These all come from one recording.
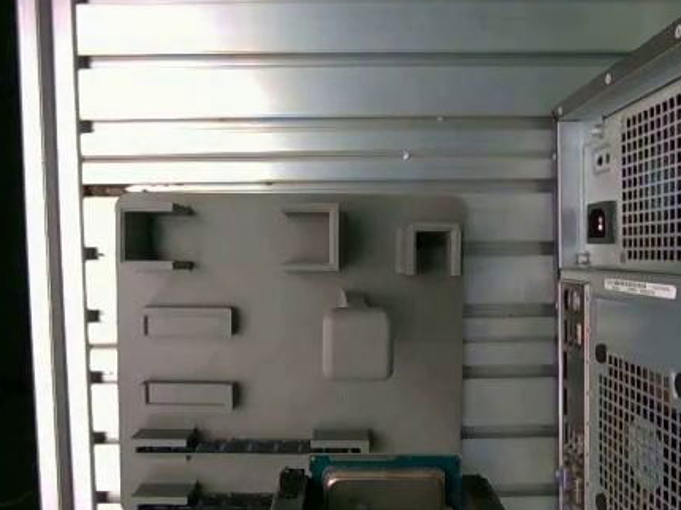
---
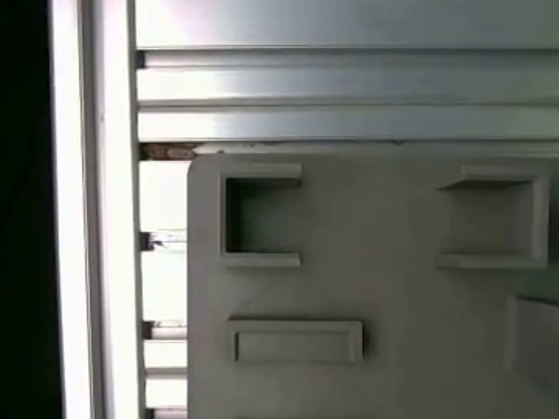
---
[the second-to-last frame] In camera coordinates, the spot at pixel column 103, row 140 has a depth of 40.4 cm.
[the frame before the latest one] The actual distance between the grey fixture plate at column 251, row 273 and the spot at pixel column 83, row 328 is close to 11.5 cm.
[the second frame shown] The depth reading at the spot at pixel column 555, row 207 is 27.0 cm.
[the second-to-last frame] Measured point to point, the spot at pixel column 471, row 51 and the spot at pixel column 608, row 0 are 9.3 cm apart.
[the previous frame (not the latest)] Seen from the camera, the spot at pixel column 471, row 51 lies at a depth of 39.9 cm.
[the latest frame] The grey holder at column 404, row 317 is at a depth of 26.6 cm.
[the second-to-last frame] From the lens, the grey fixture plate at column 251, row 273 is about 39.4 cm away.
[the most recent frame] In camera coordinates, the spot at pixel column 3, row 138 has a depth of 111.5 cm.
